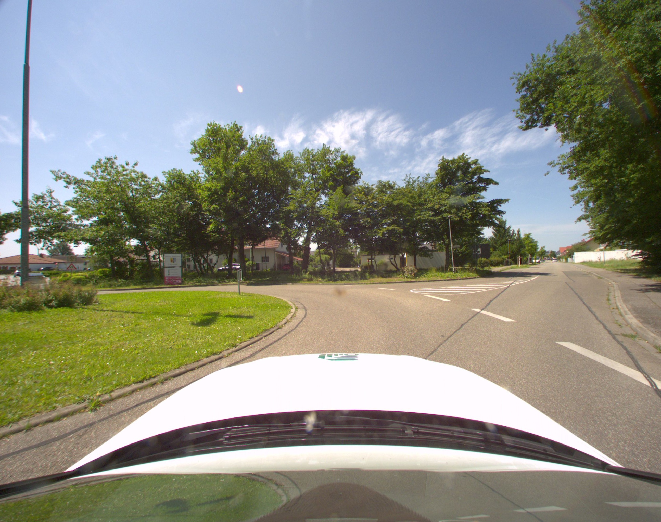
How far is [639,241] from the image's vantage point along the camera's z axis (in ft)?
50.7

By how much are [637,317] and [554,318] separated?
1.59 metres

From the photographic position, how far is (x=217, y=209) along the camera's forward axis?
1878 cm

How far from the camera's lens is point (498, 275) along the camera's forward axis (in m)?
22.3

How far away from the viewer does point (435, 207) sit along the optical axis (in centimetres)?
2160

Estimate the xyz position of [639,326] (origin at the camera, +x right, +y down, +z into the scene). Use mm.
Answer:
(6194, 1341, 5031)

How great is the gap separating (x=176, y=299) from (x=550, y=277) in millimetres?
23304

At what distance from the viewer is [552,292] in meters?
10.5

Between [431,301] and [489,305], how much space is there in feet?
5.79

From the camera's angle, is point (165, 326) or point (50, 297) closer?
point (165, 326)

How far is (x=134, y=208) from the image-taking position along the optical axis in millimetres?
23667

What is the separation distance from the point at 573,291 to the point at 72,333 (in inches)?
653

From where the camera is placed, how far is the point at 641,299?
26.9 feet

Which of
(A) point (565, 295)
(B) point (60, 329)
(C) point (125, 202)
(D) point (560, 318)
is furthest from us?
(C) point (125, 202)

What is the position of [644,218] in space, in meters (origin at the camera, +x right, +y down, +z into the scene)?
(18.25, -2.39, 14.59)

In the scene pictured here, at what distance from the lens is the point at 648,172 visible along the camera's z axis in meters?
13.7

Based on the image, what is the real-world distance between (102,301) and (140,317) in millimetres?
3179

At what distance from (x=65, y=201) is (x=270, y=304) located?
29.3m

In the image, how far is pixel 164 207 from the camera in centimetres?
1999

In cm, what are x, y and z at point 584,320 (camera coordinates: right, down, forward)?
(600, 144, 596)

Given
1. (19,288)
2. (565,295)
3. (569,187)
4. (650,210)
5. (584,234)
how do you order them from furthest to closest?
(584,234)
(650,210)
(569,187)
(565,295)
(19,288)

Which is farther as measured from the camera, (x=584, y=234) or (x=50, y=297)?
(x=584, y=234)

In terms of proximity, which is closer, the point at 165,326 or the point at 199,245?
the point at 165,326
